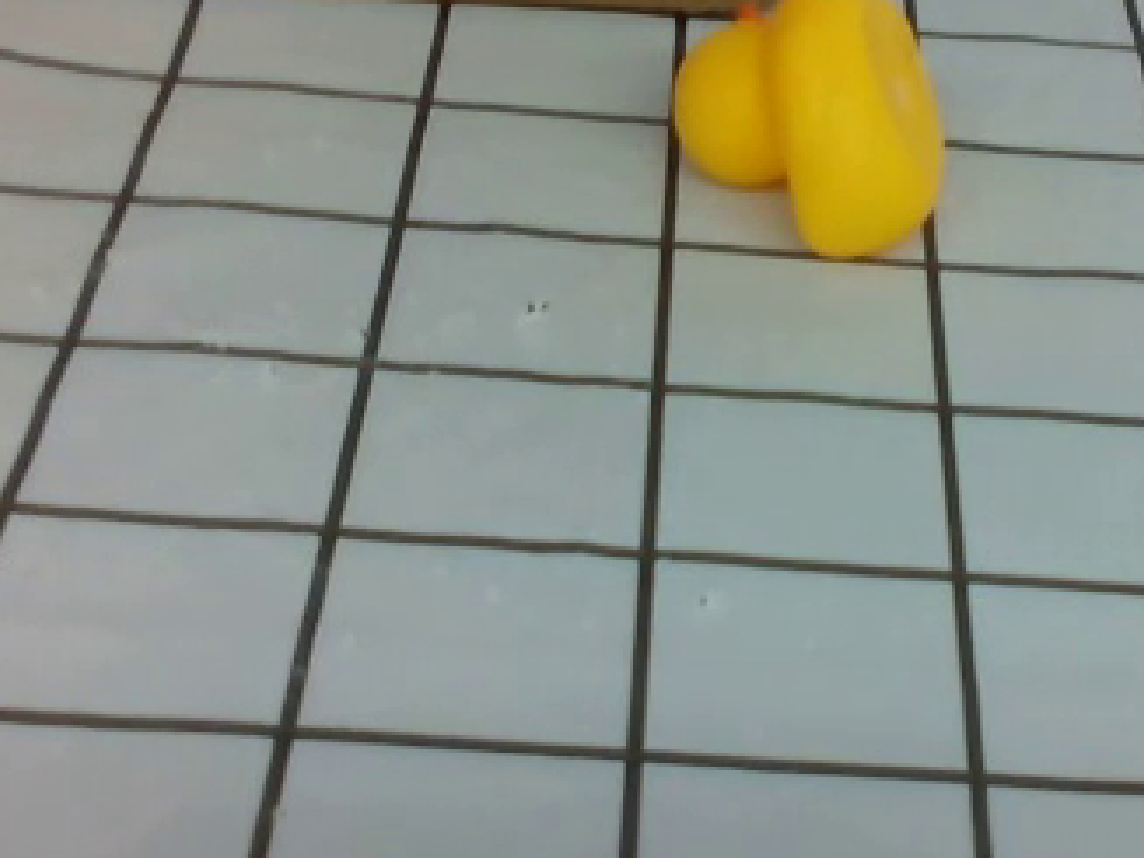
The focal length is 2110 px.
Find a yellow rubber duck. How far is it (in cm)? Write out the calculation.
Location: (806, 96)
Edge pixels: (758, 15), (881, 248)
Apparent size = √((881 − 758)² + (248 − 15)²) = 263 px
Real size ≈ 4.8 cm
Distance from the camera = focal length × real size ÷ apparent size = 2110 × 4.8 ÷ 263 = 38.5 cm
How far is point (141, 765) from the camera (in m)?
0.287
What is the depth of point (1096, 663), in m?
0.317
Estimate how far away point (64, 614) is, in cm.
30.5
